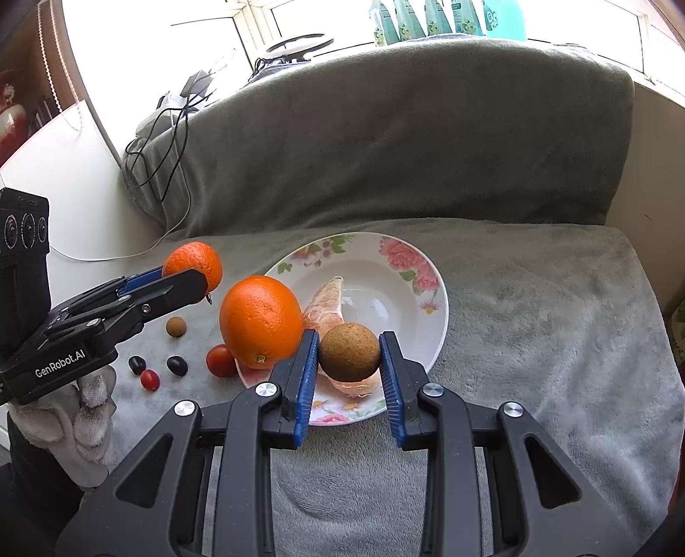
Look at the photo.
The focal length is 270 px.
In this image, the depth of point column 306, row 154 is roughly 0.293 metres.
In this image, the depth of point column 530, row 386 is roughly 0.145 metres.
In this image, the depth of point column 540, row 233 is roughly 0.227 metres.
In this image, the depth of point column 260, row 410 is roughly 0.069 metres.
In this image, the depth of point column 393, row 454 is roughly 0.150 metres.
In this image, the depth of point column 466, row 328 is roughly 0.195 metres.
